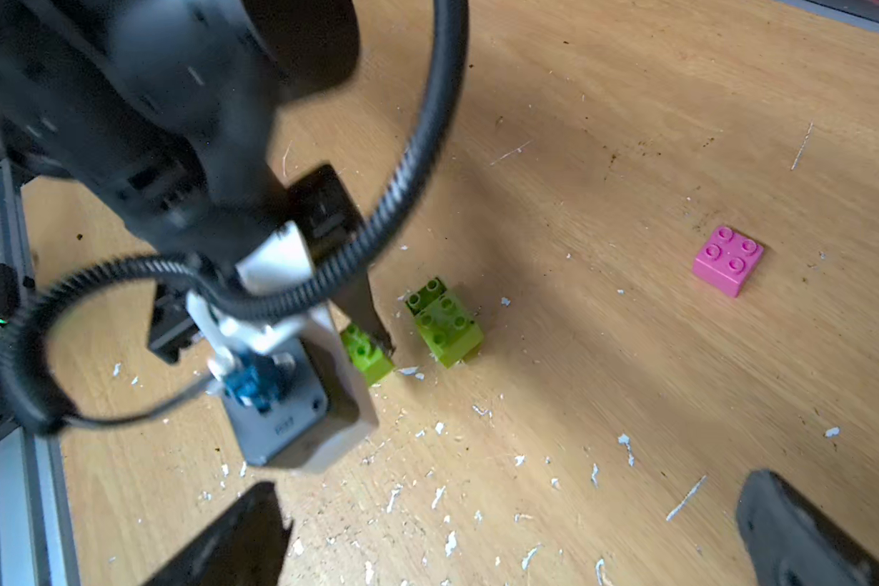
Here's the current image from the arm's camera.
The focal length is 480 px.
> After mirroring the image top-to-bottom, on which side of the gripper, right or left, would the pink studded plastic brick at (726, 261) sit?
right
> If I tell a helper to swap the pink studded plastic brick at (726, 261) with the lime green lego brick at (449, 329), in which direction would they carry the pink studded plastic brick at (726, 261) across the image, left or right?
left
